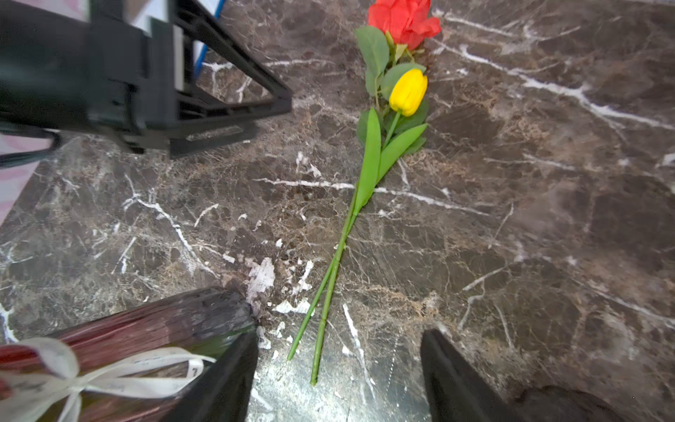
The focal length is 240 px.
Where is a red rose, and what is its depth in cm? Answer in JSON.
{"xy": [399, 16], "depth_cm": 27.0}
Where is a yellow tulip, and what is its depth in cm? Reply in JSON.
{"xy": [409, 91], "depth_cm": 25.7}
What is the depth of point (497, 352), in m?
0.217
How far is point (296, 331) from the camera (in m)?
0.258
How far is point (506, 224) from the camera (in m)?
0.240
